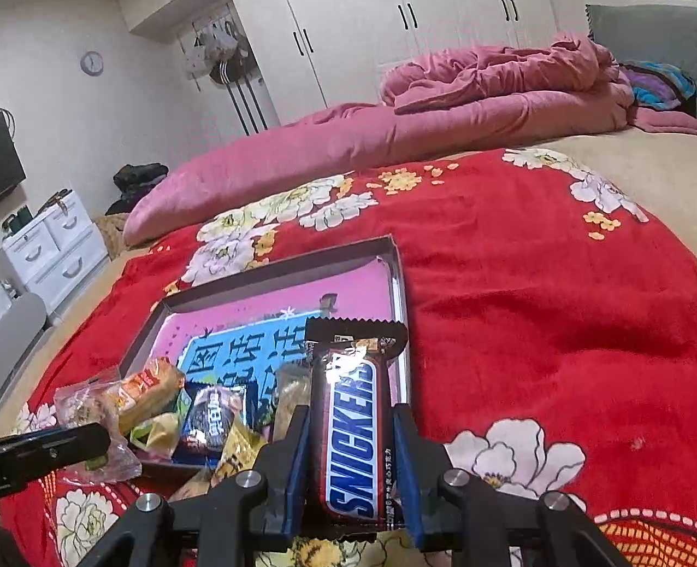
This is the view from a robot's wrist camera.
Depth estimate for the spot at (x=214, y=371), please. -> 28.9 centimeters
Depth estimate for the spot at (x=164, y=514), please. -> 5.6 centimeters
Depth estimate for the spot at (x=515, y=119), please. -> 60.3 centimeters
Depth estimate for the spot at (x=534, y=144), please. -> 62.9 centimeters
